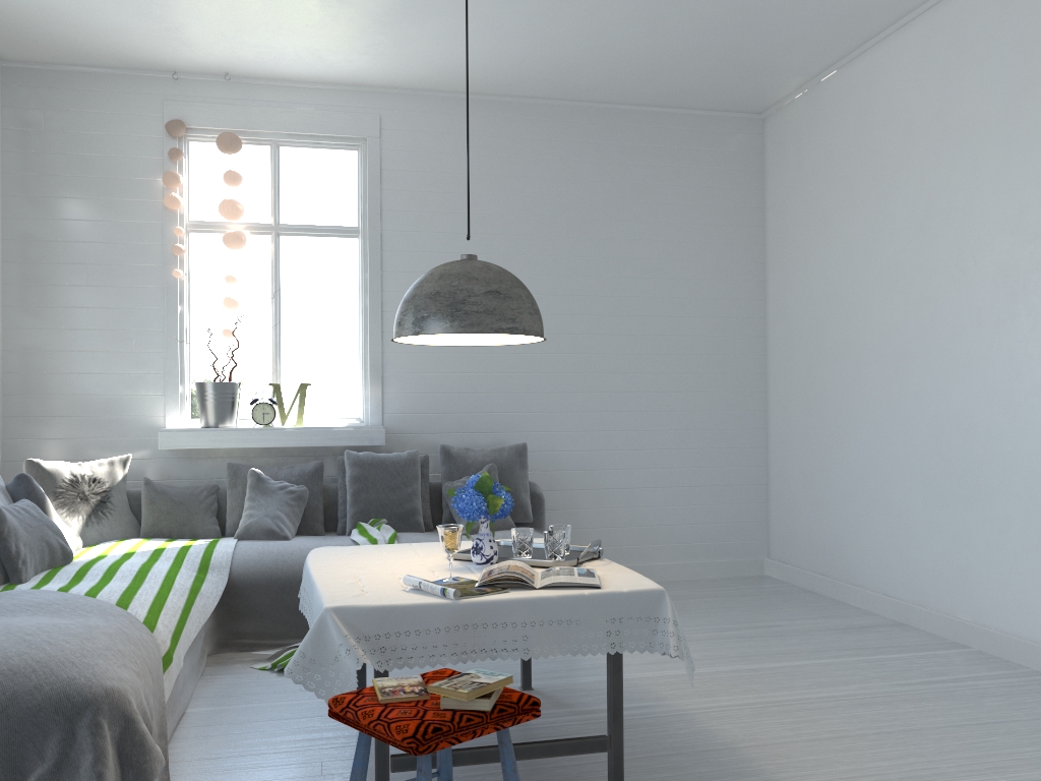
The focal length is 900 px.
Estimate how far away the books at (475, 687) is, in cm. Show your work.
Opposite edges: (427, 687), (512, 681)
Actual size ≈ 22.4 cm
Size in pixels = √((512 − 427)² + (687 − 681)²) = 85 px
Depth = focal length × actual size ÷ size in pixels = 900 × 22.4 ÷ 85 = 237.2 cm
